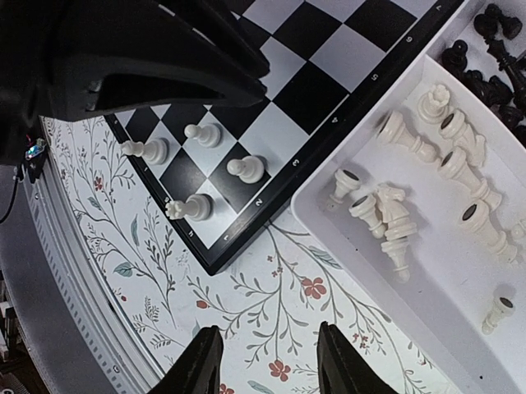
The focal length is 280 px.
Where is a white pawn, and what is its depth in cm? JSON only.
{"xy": [249, 168], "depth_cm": 15.8}
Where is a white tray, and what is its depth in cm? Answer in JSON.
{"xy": [440, 307], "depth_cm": 13.2}
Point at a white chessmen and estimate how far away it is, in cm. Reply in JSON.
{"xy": [455, 129], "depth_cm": 11.6}
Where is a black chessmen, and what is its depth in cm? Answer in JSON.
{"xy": [454, 57], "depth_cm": 11.6}
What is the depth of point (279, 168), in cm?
15.7
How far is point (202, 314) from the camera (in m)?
0.20
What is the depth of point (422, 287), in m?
0.14
